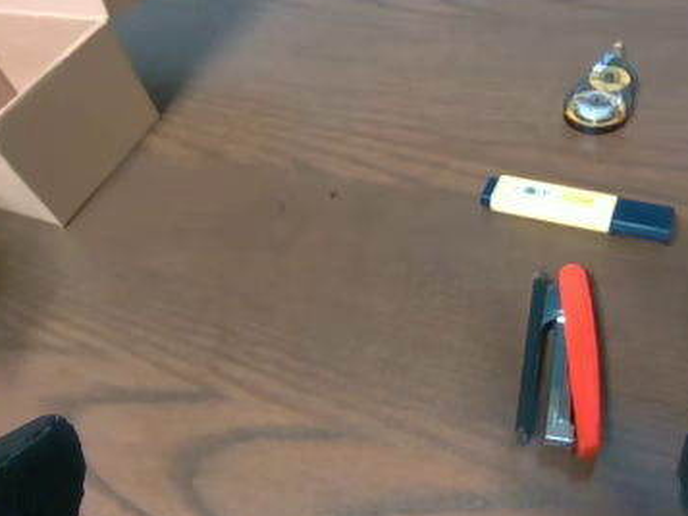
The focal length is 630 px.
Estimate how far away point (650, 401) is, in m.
0.316
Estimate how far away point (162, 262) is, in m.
0.442
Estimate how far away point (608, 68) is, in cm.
46.2
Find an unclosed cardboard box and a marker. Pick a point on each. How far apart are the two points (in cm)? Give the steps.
Unclosed cardboard box: pixel (12, 116), depth ≈ 42.5 cm
Marker: pixel (542, 201), depth ≈ 39.3 cm
Gap across the image ≈ 35.8 cm
Depth gap = 42.5 - 39.3 = 3.2 cm
Total distance = √(gap across the image² + depth gap²) = √(35.8² + 3.2²) = 35.9 cm
